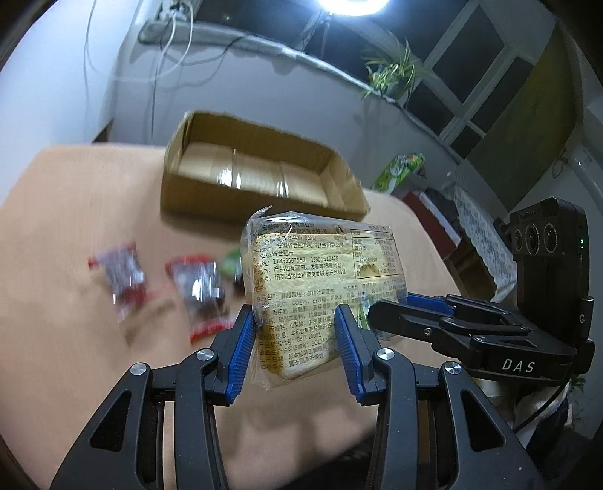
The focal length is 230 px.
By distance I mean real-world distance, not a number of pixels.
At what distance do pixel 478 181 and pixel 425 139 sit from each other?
0.597 meters

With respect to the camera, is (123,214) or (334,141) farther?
(334,141)

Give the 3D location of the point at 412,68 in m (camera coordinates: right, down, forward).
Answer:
(0.415, -0.650, 0.558)

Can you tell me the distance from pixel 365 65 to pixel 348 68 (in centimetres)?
7.2

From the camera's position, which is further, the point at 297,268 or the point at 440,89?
the point at 440,89

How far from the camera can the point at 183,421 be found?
43 millimetres

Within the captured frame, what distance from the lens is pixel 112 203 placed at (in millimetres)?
201

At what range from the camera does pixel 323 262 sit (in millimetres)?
126

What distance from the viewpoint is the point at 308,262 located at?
0.399 ft

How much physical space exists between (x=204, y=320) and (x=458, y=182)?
1435 mm

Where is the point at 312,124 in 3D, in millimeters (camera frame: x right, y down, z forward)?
(55, -436, 722)

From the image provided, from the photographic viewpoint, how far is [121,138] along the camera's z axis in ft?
1.779

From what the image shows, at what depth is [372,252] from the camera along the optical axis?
0.149m

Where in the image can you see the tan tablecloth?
(75, 226)

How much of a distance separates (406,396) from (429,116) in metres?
2.212

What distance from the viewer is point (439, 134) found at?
1.695 metres

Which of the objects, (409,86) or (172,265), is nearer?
(172,265)

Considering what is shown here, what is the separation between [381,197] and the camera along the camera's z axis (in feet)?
1.649
